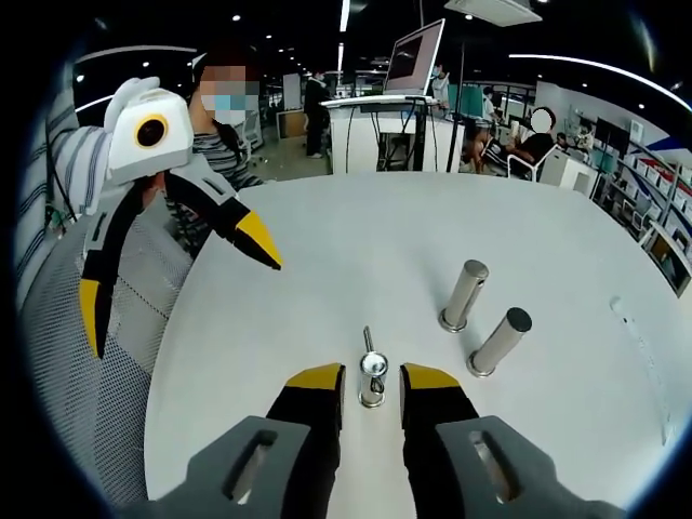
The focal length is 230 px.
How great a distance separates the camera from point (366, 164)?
1777mm

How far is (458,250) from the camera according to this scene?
0.268 meters

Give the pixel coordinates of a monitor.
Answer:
[417,54]

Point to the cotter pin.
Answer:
[368, 343]

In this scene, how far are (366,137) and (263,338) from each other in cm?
181.2

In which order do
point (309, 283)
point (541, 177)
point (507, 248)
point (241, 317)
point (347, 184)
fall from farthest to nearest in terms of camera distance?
point (541, 177)
point (347, 184)
point (507, 248)
point (309, 283)
point (241, 317)

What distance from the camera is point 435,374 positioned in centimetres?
9.1

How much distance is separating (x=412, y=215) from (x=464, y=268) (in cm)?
19.5

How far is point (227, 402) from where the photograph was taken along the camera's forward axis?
131mm

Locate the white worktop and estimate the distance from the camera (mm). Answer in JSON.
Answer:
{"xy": [325, 234], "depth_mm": 295}

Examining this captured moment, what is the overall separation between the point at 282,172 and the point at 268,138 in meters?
1.695

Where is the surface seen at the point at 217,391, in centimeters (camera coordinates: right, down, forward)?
(-11.3, 10.1, 13.6)

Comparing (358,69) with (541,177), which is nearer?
(541,177)

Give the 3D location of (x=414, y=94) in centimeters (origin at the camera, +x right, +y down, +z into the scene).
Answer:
(13.2, -41.3, 43.3)

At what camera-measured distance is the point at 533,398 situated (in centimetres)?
12.3

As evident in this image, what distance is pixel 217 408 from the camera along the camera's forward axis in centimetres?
12.5

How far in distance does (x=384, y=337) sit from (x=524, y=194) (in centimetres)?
52.3

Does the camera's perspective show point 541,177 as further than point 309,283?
Yes

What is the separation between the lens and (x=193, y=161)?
14.6 centimetres

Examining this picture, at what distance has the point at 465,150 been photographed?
5.861ft
